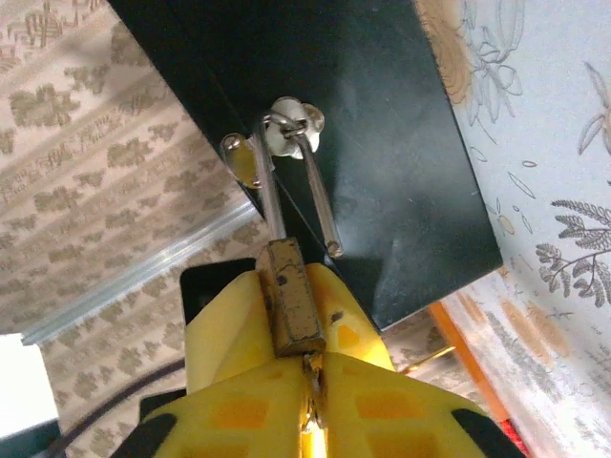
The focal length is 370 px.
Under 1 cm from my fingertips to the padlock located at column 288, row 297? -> Nope
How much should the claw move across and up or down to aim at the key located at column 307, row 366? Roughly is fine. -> Left: 0 cm / up: 1 cm
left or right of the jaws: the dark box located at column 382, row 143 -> Right
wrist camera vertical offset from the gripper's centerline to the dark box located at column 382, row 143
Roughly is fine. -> Up: 4 cm
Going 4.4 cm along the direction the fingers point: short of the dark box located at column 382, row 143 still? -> Yep
